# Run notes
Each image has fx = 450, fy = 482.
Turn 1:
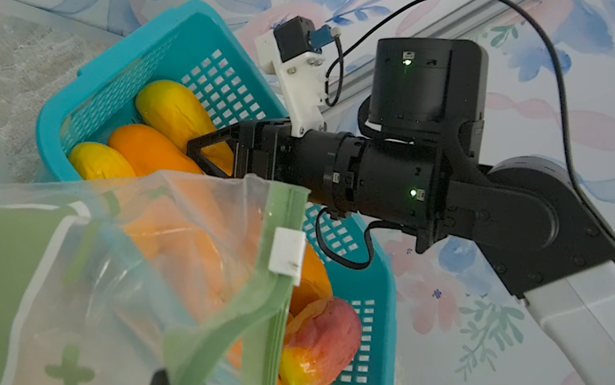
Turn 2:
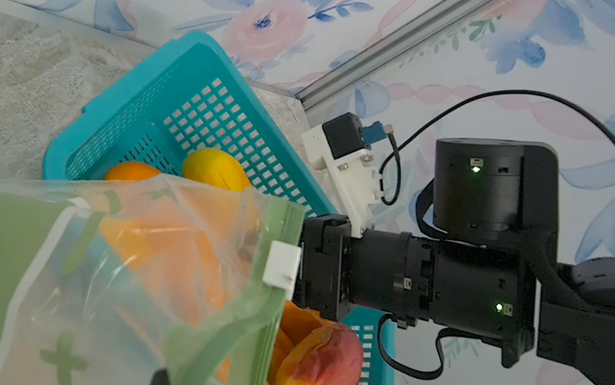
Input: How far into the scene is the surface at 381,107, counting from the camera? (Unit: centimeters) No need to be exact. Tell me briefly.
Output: Somewhere near 82 centimeters.
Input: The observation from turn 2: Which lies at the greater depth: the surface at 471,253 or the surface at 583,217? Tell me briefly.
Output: The surface at 583,217 sits farther back.
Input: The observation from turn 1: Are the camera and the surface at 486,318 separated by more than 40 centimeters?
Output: Yes
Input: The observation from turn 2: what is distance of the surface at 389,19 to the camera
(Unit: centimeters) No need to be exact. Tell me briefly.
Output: About 74 centimeters.
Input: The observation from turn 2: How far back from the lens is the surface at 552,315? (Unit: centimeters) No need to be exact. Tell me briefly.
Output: 33 centimeters, roughly.
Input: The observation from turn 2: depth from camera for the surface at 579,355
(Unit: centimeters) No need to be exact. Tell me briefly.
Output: 33 centimeters or so.
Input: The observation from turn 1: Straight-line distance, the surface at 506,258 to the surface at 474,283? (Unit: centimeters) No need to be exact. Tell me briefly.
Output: 46 centimeters
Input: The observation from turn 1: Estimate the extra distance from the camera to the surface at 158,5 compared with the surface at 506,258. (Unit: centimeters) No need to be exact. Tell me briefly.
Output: Just about 13 centimeters.
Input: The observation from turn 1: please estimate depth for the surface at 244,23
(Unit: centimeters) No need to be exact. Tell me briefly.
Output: It's about 56 centimeters away.
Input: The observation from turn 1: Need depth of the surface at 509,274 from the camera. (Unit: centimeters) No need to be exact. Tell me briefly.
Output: That's 33 centimeters.
